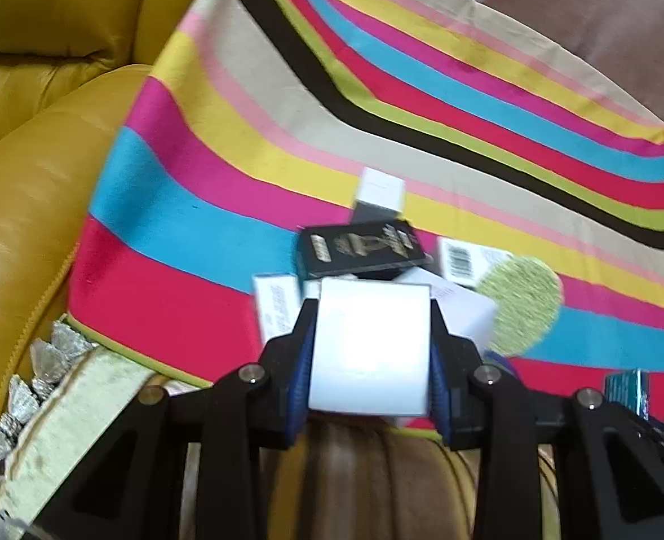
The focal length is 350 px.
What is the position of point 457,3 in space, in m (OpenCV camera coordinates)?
(0.197, -0.430, 0.417)

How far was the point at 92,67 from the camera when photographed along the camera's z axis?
288 mm

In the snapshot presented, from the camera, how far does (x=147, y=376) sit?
0.589ft

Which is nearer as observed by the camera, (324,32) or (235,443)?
(235,443)

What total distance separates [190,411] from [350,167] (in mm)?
286

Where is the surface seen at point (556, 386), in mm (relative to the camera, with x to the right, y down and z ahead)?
(179, 103, 232)

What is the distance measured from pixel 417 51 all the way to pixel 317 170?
12.73 inches

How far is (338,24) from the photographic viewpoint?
40.5 centimetres

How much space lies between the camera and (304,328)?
0.101 meters

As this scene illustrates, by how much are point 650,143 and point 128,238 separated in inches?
33.55

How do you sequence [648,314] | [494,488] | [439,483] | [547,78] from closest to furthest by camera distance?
[494,488]
[439,483]
[648,314]
[547,78]

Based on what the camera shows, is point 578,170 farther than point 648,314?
Yes

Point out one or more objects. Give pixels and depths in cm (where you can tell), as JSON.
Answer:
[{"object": "yellow leather armchair", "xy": [29, 92]}, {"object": "black box", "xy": [361, 250], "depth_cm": 22.0}, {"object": "small white box", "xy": [381, 191], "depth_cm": 24.8}, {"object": "green round sponge", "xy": [522, 303], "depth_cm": 21.5}, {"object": "striped cushion", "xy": [231, 159], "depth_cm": 27.7}]

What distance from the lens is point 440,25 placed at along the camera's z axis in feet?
1.452

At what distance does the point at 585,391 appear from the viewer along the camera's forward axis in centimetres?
6.6

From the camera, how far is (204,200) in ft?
0.847

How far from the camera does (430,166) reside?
0.357m

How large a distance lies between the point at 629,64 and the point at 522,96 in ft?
0.910
